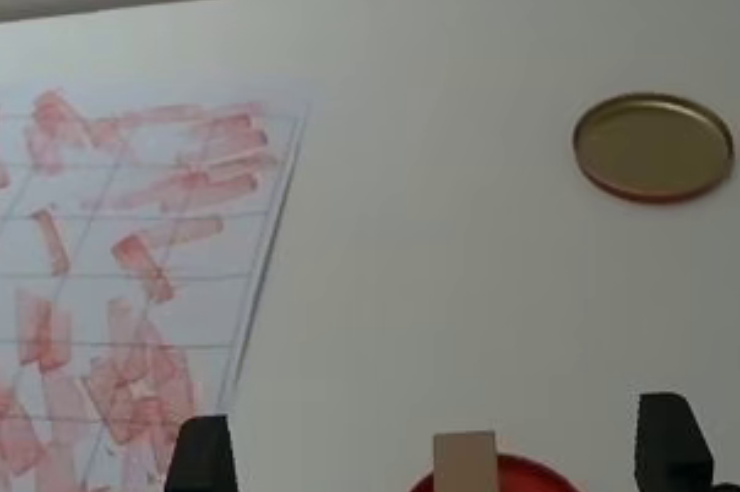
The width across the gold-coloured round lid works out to 0.064 meters.
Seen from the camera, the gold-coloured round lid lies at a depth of 0.401 meters.
